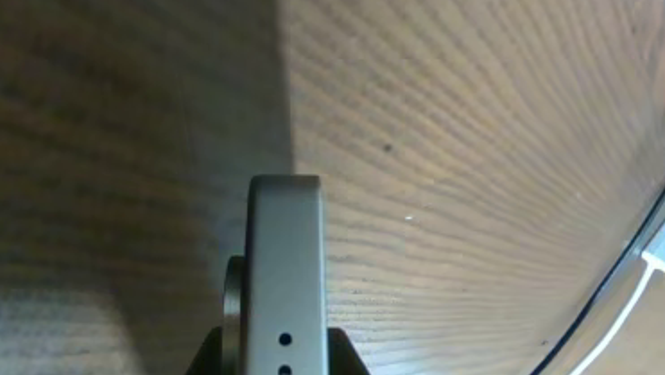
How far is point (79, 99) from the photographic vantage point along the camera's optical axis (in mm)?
64

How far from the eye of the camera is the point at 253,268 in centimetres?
7.7

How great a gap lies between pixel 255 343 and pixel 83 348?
0.114ft

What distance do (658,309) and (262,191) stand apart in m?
1.02

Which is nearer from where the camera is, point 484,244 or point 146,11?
point 146,11

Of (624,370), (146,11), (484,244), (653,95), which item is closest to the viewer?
(146,11)

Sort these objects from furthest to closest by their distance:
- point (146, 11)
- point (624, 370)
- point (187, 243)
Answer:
point (624, 370) > point (187, 243) > point (146, 11)

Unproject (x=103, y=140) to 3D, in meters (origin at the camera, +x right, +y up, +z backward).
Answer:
(-0.028, 0.006, -0.070)

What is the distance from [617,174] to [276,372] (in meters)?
0.27

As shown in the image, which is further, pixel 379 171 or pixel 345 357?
pixel 379 171

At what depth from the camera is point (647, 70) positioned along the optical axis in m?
0.23

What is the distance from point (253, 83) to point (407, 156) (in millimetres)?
54

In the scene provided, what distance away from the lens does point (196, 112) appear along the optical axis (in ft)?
0.26

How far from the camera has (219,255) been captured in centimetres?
10.1

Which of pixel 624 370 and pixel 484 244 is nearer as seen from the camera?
pixel 484 244

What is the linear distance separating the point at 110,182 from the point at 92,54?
0.02 meters

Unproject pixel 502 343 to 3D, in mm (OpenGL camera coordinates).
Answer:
(94, -86, -336)

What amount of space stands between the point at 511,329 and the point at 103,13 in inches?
12.37

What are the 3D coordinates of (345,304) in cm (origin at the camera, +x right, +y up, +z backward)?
(0.3, -2.9, -15.0)

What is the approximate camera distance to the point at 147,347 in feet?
0.33

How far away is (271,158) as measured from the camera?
0.10 meters

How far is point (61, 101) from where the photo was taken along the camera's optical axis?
0.06 m

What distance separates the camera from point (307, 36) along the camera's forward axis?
8.5 centimetres
